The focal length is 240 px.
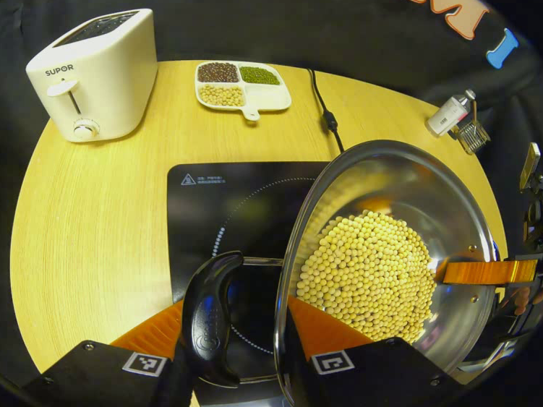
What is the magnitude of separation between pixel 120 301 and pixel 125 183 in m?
0.160

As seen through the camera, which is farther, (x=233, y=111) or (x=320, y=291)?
(x=233, y=111)

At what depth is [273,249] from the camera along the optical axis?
216 mm

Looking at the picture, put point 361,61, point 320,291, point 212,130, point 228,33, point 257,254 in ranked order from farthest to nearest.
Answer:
point 361,61
point 228,33
point 212,130
point 257,254
point 320,291

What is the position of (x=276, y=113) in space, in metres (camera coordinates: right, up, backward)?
(0.012, 0.172, -0.362)

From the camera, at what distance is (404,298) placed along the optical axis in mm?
196

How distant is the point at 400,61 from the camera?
0.448 metres

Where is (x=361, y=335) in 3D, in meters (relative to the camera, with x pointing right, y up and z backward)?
(0.044, -0.069, -0.085)

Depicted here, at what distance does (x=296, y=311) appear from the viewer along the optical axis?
113 millimetres

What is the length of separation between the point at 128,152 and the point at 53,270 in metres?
0.204

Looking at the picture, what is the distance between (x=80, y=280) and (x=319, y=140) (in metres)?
0.403

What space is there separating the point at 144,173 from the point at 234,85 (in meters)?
0.231

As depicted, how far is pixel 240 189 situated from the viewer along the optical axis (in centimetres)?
23.2

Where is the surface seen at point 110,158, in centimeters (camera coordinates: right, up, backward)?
(-21.2, 6.8, -24.7)

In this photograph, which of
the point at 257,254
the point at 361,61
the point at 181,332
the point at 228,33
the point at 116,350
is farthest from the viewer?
the point at 361,61

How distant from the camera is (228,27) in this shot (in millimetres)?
338

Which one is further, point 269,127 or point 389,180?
point 269,127

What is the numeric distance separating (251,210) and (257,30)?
0.443m

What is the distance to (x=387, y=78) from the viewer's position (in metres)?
0.520

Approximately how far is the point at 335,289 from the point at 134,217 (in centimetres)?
22.7

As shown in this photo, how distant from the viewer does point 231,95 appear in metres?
0.335

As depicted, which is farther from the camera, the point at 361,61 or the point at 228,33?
the point at 361,61

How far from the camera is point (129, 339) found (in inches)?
2.77
